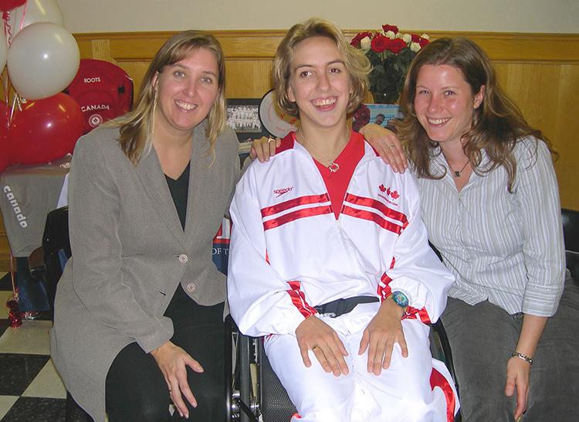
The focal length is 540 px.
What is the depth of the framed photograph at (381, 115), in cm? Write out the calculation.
Edge pixels: (369, 115), (400, 115)
True size ≈ 16.4 cm
Size in pixels = 400 - 369 = 31 px
Distance from the camera = focal length × true size / size in pixels = 540 × 16.4 / 31 = 285.7 cm
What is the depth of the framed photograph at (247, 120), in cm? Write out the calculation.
Edge pixels: (246, 98), (246, 141)
True size ≈ 28.7 cm
Size in pixels = 141 - 98 = 43 px
Distance from the camera = focal length × true size / size in pixels = 540 × 28.7 / 43 = 360.4 cm
